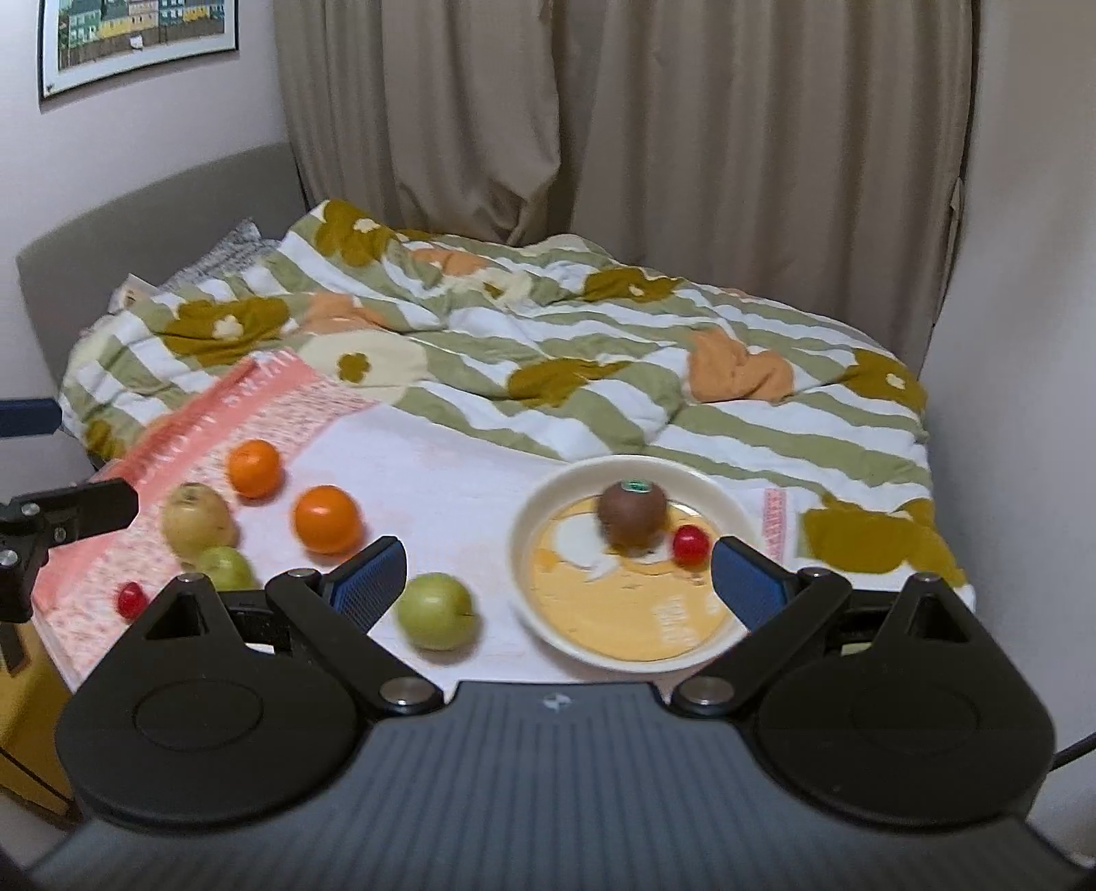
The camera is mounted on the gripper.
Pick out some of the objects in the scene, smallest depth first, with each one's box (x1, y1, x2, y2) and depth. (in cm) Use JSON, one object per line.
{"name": "green apple", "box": [396, 572, 478, 650], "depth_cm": 30.4}
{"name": "green apple", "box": [195, 546, 260, 591], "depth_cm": 31.4}
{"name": "green apple", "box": [161, 483, 238, 564], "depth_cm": 34.0}
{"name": "orange fruit", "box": [292, 485, 364, 555], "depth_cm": 36.7}
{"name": "red cherry tomato", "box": [671, 524, 711, 567], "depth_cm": 37.0}
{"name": "brown round fruit", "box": [596, 480, 669, 550], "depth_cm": 37.9}
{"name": "orange fruit", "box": [226, 439, 283, 499], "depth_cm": 41.4}
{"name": "round plate", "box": [508, 456, 761, 674], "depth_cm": 42.7}
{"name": "striped floral blanket", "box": [61, 200, 964, 585], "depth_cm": 100.6}
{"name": "beige curtain", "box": [275, 0, 973, 367], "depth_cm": 107.7}
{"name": "gray patterned pillow", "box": [160, 219, 279, 291], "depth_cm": 134.7}

